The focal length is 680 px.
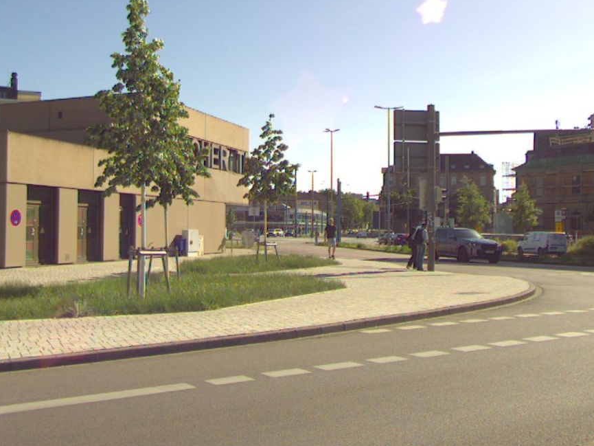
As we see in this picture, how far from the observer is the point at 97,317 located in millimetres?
10217

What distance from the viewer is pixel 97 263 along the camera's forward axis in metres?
23.7

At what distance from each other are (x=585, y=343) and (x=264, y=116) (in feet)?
63.5

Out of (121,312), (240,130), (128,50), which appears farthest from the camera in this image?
(240,130)

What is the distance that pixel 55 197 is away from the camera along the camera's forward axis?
24810 mm

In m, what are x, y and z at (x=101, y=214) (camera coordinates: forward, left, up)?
(27.80, 8.24, 0.33)

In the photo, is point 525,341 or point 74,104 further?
point 74,104

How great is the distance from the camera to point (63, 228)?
2526cm

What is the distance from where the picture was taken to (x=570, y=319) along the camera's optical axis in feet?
35.5

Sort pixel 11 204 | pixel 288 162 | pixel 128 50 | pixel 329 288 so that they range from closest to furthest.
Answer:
pixel 128 50, pixel 329 288, pixel 11 204, pixel 288 162

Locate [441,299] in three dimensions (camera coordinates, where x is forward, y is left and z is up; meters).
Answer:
(12.97, -2.63, -1.36)

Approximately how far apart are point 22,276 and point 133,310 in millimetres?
7843

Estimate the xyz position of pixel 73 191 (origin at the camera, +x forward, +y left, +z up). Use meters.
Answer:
(25.88, 8.83, 1.18)

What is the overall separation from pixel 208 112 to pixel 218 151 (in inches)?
97.6

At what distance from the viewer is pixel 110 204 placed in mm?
28322

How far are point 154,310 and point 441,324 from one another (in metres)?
4.59

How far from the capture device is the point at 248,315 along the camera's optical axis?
10447mm

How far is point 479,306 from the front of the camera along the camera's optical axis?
1262cm

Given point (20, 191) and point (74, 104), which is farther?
point (74, 104)

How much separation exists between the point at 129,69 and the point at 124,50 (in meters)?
0.69

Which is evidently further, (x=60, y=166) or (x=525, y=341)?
(x=60, y=166)

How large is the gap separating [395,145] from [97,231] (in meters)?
12.7

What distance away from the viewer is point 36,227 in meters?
24.5
